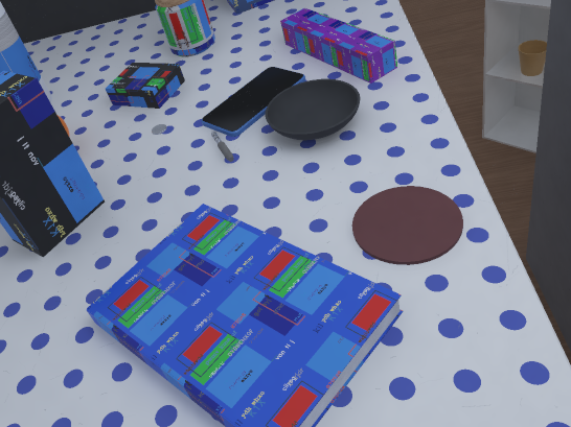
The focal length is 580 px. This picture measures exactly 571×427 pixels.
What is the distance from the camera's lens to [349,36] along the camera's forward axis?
0.758 meters

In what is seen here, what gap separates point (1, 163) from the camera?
552 mm

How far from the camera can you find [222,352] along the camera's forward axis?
0.462 metres

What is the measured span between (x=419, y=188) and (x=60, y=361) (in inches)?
14.84

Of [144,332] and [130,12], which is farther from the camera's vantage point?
[130,12]

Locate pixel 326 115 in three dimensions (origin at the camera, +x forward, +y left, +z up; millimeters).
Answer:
(702, -49, 118)

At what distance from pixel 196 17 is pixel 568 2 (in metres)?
0.670

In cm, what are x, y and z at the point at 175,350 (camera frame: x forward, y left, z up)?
(47.2, 9.1, -11.3)

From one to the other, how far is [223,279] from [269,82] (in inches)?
13.83

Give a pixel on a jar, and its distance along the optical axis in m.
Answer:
[184,17], 0.856 m

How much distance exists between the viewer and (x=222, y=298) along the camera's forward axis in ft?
1.650

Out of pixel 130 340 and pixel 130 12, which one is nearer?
pixel 130 340

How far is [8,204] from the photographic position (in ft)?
1.874

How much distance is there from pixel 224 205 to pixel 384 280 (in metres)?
0.202

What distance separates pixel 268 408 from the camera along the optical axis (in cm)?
42.0

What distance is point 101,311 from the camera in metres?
0.519

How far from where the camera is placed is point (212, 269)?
53.0 centimetres
